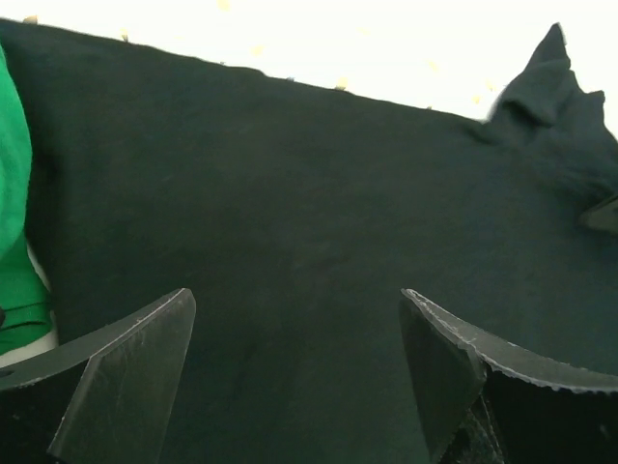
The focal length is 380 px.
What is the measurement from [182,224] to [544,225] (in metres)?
0.328

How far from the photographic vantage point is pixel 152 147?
0.245 m

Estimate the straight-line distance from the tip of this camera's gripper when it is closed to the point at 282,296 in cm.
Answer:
10.6

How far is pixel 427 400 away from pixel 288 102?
244 mm

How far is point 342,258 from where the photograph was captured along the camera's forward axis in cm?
27.5

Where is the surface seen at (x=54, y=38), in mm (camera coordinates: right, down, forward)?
(-170, -128, 242)

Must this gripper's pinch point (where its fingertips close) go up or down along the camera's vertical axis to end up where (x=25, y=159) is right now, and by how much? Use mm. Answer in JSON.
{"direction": "up", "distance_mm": 59}

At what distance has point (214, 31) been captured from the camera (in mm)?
287

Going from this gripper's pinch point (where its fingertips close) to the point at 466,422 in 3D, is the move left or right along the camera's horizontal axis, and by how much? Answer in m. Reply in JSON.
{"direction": "right", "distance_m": 0.042}

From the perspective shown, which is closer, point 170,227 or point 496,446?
point 496,446

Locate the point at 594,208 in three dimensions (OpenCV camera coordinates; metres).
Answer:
(0.273, -0.026, 0.364)

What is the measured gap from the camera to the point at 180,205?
0.790 feet

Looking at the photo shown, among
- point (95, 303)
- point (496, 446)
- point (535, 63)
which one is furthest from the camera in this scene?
point (535, 63)

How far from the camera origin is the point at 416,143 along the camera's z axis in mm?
330

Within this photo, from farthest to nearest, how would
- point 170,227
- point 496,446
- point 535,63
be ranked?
1. point 535,63
2. point 170,227
3. point 496,446

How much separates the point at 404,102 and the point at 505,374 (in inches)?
12.21

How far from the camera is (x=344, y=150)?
302 mm

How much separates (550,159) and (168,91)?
1.216 ft

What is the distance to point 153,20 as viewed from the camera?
271 millimetres

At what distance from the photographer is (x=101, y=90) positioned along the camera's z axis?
242mm

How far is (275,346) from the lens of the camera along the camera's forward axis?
0.793 ft

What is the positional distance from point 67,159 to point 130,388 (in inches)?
7.25

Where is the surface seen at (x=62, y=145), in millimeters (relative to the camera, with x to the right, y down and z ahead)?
(-153, -54, 225)

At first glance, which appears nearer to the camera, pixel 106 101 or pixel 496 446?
pixel 496 446

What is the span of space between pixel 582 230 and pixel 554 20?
0.285 m

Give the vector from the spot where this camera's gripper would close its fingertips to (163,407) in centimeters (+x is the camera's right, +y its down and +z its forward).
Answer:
(-3.9, 2.9, -3.2)

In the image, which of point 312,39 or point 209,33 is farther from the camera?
point 312,39
